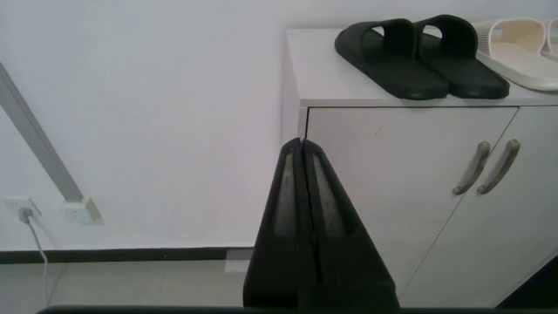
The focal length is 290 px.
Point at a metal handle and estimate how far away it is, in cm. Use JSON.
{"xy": [512, 145], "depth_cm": 29.2}
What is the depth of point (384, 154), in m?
0.291
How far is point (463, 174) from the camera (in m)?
0.320
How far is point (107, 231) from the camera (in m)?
0.707
